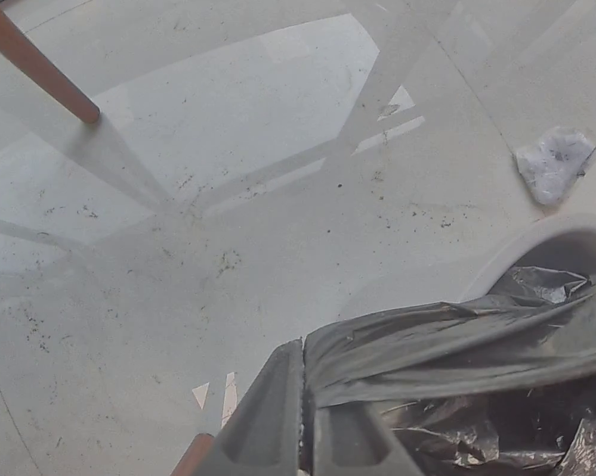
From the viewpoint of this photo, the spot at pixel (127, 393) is 31.5 cm away.
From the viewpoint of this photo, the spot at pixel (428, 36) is 41.4 cm away.
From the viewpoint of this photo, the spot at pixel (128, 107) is 34.8 cm away.
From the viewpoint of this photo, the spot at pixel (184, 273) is 33.8 cm away.
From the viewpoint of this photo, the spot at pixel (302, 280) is 35.2 cm away.
